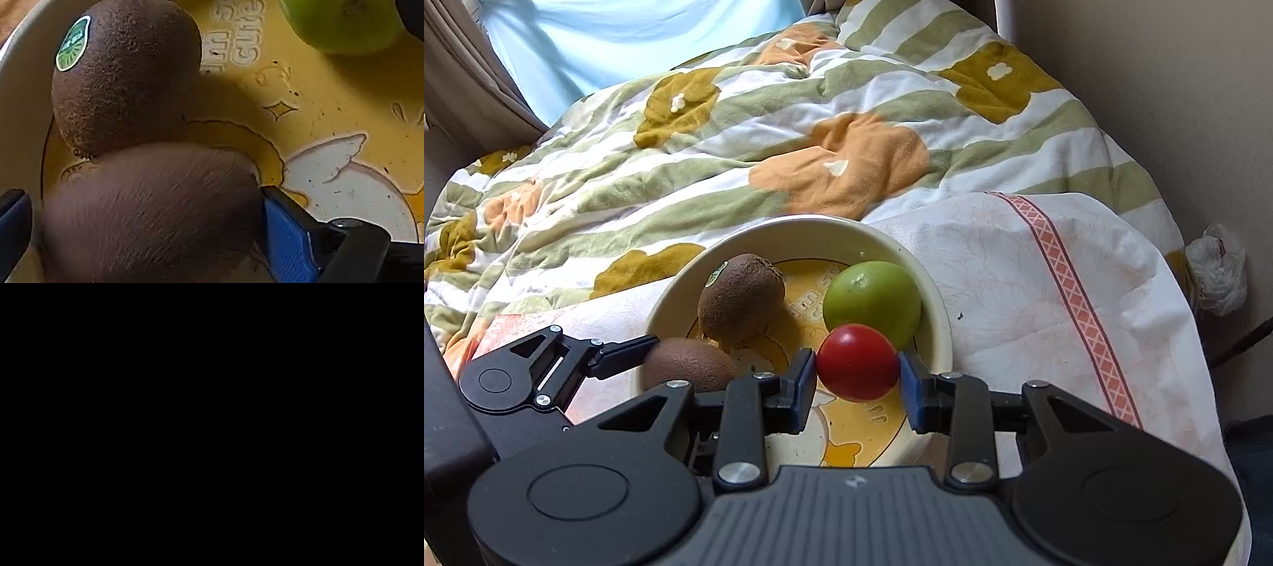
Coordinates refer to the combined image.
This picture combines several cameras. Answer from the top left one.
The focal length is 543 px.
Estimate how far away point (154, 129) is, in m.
0.181
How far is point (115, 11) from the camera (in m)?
0.189
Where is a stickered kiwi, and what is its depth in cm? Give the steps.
Pixel: (126, 74)
Endpoints: (54, 69), (193, 85)
Apparent size = sqrt((193 - 54)^2 + (85 - 69)^2) = 140 px
Physical size: about 4.8 cm
Depth = focal length * physical size / apparent size = 543 * 4.8 / 140 = 18.6 cm
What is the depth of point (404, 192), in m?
0.166
